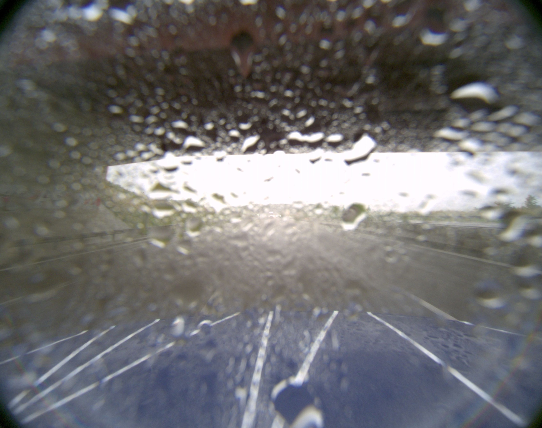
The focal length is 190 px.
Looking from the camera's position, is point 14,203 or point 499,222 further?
point 499,222

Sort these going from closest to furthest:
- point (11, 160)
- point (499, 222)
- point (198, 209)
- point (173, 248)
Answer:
point (173, 248)
point (11, 160)
point (499, 222)
point (198, 209)

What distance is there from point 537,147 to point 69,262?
86.9 feet

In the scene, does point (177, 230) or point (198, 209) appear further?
point (198, 209)

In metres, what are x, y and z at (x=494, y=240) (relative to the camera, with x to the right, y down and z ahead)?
(7.39, 0.81, 6.34)

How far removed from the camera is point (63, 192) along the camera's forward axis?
14035mm

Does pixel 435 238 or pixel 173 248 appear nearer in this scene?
pixel 435 238

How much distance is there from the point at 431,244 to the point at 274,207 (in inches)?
353

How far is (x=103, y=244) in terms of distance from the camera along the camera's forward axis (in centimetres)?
1238

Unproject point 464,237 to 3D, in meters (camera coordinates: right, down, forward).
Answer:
(7.39, 0.82, 7.30)

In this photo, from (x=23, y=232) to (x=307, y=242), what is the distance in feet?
53.9

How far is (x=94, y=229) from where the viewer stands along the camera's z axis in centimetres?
1526

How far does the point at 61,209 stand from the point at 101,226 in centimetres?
267

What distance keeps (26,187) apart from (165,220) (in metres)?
14.1

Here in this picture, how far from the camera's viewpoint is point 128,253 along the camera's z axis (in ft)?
30.1

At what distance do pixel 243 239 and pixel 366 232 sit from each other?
30.2 ft

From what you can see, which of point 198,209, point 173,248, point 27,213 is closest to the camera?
point 173,248

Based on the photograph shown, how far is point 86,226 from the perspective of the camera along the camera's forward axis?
14969 millimetres

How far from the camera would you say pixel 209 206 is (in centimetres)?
5710

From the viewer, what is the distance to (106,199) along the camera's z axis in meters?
20.3

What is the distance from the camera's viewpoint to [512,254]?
19.1ft

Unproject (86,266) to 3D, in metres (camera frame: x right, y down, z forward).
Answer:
(-6.64, 1.82, 6.81)

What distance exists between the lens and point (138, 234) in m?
18.4
